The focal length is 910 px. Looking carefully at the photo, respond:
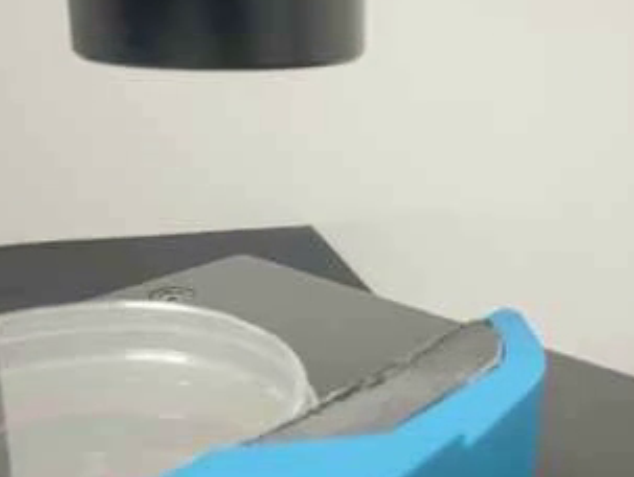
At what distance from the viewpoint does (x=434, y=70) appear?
0.534 m

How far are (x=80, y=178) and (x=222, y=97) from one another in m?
0.176

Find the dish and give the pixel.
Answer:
(40, 392)

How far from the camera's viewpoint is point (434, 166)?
1.786 ft

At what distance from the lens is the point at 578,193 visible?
44.9cm

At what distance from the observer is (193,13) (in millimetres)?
118

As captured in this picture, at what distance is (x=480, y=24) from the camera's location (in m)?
0.499

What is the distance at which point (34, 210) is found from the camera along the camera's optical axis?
79.5 centimetres

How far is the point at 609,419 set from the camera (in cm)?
14.9

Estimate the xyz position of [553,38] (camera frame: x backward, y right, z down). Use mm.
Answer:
(-461, 122, -103)

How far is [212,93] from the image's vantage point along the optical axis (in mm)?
699

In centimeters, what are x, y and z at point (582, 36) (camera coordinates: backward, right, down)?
(-44.4, 13.2, -10.1)

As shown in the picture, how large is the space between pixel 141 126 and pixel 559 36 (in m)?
0.398
